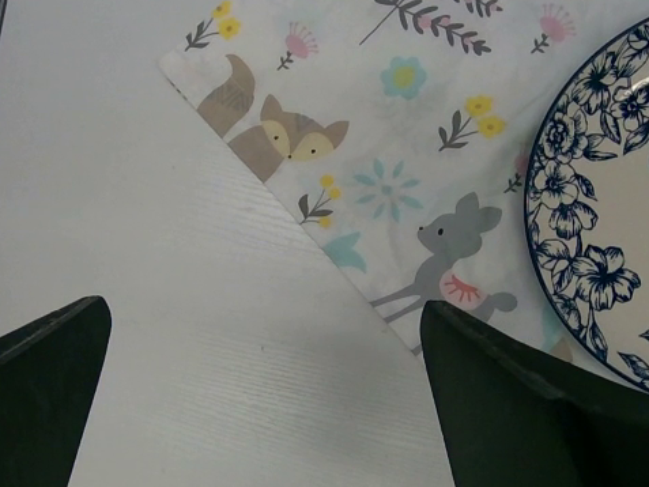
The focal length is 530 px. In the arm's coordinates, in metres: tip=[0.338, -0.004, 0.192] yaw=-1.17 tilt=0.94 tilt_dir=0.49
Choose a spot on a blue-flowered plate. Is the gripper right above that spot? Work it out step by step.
Blue-flowered plate: pixel (626, 166)
Spot straight below the gripper: (312, 292)
Gap right in the picture ~ 0.174 m
Gap up in the picture ~ 0.072 m
Picture right, in the arm's axes = (cos(yaw), sin(yaw)) = (cos(-1.17), sin(-1.17)) = (0.390, -0.921)
Picture up, in the arm's axes = (-sin(yaw), cos(yaw)) = (0.921, 0.390)
Move = gap right * picture right + gap up * picture up = 0.174 * (0.390, -0.921) + 0.072 * (0.921, 0.390) = (0.134, -0.132) m
Target = tip + move = (0.338, -0.004) + (0.134, -0.132) = (0.472, -0.136) m
Length of the move = sqrt(0.134**2 + (-0.132)**2) = 0.188 m
Lined up (within 0.02 m)? 0.188 >= 0.02, so no
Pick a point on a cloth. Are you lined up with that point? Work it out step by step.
Cloth: pixel (381, 71)
Spot straight below the gripper: (312, 292)
Gap right in the picture ~ 0.041 m
Gap up in the picture ~ 0.133 m
Picture right, in the arm's axes = (cos(yaw), sin(yaw)) = (cos(-1.17), sin(-1.17)) = (0.390, -0.921)
Picture up, in the arm's axes = (-sin(yaw), cos(yaw)) = (0.921, 0.390)
Move = gap right * picture right + gap up * picture up = 0.041 * (0.390, -0.921) + 0.133 * (0.921, 0.390) = (0.138, 0.014) m
Target = tip + move = (0.338, -0.004) + (0.138, 0.014) = (0.476, 0.010) m
Length of the move = sqrt(0.138**2 + 0.014**2) = 0.139 m
Lined up (within 0.02 m)? 0.139 >= 0.02, so no
